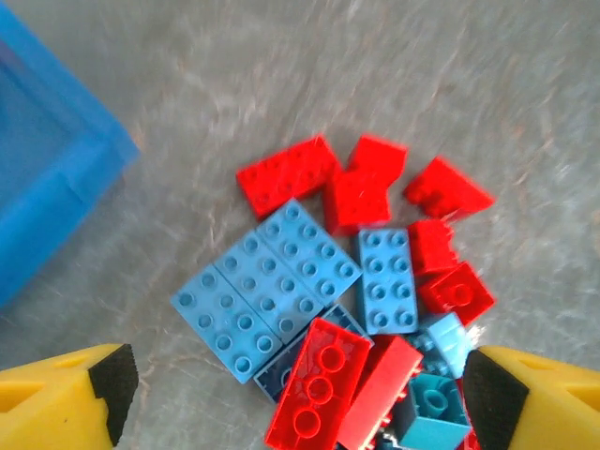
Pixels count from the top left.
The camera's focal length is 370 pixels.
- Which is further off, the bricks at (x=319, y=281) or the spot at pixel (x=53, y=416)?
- the bricks at (x=319, y=281)
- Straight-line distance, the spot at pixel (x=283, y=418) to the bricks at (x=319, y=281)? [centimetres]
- 7.7 cm
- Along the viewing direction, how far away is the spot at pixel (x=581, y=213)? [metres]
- 0.277 m
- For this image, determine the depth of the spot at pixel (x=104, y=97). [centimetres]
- 25.6 cm
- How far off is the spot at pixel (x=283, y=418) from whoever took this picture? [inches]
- 7.0 in
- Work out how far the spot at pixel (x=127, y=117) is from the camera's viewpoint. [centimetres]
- 25.4 cm
